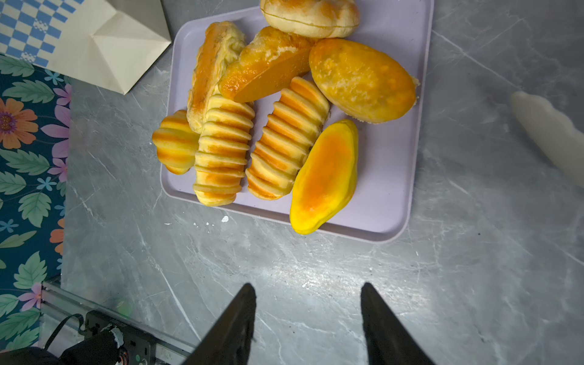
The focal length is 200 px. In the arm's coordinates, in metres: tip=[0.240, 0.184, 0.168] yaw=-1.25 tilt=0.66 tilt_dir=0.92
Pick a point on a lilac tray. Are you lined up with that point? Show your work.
Lilac tray: pixel (396, 23)
Where the gripper would land, going straight down: (357, 231)
Offset right in the image ≈ 0.049 m
Offset up in the image ≈ 0.221 m
Image right, in the arm's axes = (cos(yaw), sin(yaw)) = (cos(-1.25), sin(-1.25)) = (0.315, -0.949)
Image up, in the arm's axes = (-sin(yaw), cos(yaw)) = (0.949, 0.315)
Move = offset right × image right + offset up × image up = 0.049 × (0.315, -0.949) + 0.221 × (0.949, 0.315) = (0.225, 0.023) m
Target = tip + move = (0.240, 0.184) + (0.225, 0.023) = (0.465, 0.207) m
Distance to move = √(0.225² + 0.023²) = 0.226 m
Lined up (within 0.02 m)? 0.226 ≥ 0.02, so no
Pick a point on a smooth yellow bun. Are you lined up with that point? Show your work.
Smooth yellow bun: pixel (309, 18)
Where the gripper would land, going straight down: (357, 231)
Offset right in the image ≈ -0.026 m
Offset up in the image ≈ 0.192 m
Image right, in the arm's axes = (cos(yaw), sin(yaw)) = (cos(-1.25), sin(-1.25)) = (0.315, -0.949)
Image up, in the arm's axes = (-sin(yaw), cos(yaw)) = (0.949, 0.315)
Move = offset right × image right + offset up × image up = -0.026 × (0.315, -0.949) + 0.192 × (0.949, 0.315) = (0.174, 0.085) m
Target = tip + move = (0.240, 0.184) + (0.174, 0.085) = (0.414, 0.269) m
Distance to move = √(0.174² + 0.085²) = 0.194 m
Lined up (within 0.02 m)? 0.194 ≥ 0.02, so no
